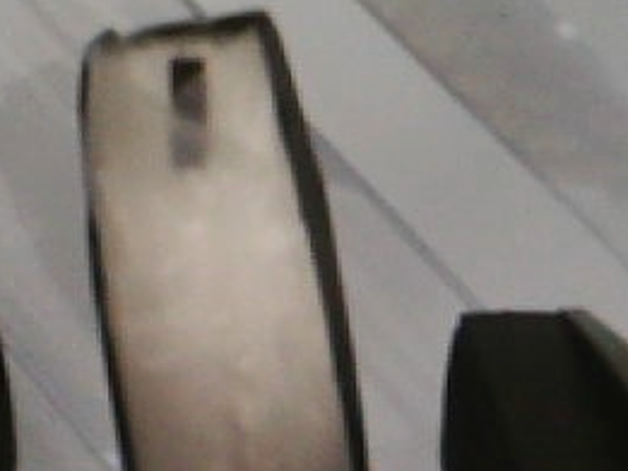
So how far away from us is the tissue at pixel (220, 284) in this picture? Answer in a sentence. Seen from the camera, the tissue at pixel (220, 284) lies at a depth of 4.7 in.
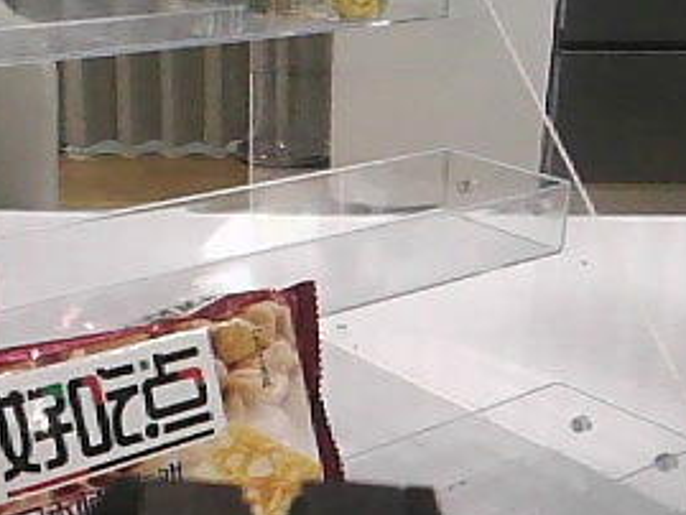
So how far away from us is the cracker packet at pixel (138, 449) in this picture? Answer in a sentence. Seen from the camera, the cracker packet at pixel (138, 449) lies at a depth of 14.6 in.
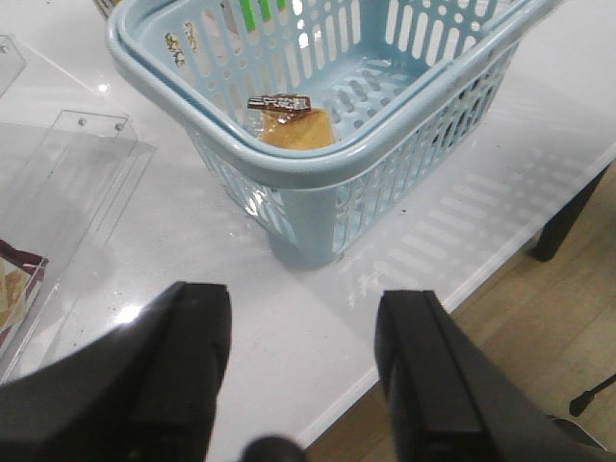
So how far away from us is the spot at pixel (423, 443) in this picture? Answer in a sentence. Seen from the camera, the spot at pixel (423, 443) lies at a depth of 2.8 in.
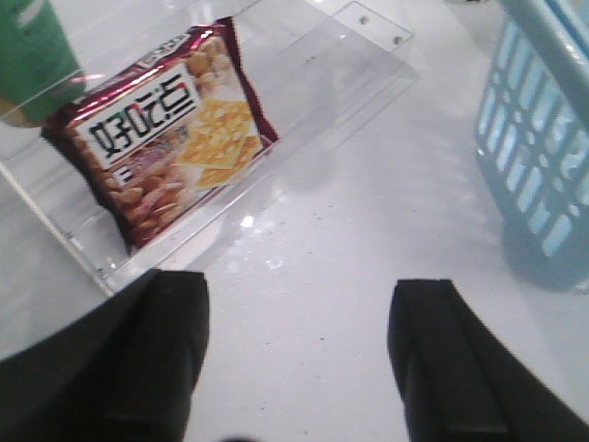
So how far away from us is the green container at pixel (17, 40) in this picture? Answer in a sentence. Seen from the camera, the green container at pixel (17, 40) lies at a depth of 11.6 in.
